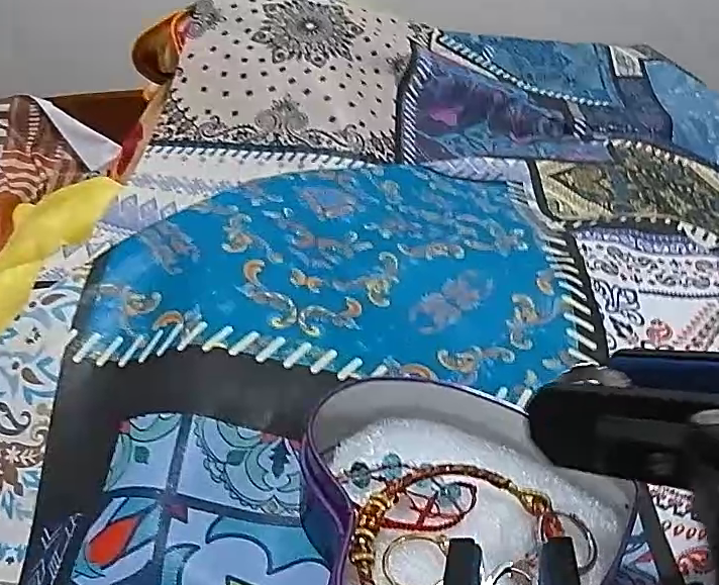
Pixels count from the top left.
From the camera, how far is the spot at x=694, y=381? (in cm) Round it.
12
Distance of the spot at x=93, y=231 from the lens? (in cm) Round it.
44
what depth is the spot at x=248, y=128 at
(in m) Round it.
0.53
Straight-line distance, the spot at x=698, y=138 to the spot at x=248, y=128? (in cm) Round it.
52
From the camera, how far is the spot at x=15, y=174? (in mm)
778
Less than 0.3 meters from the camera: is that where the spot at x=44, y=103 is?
no
